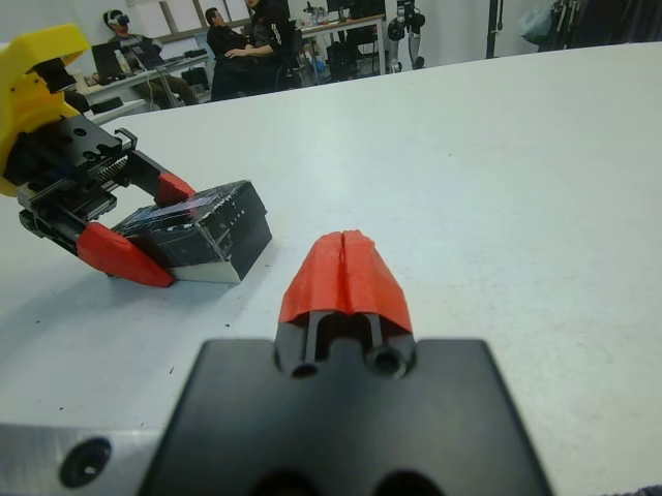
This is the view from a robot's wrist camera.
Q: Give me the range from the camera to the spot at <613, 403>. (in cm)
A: The spot at <613, 403> sits about 9.9 centimeters away.
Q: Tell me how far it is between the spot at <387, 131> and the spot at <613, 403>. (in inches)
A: Approximately 13.1 inches.
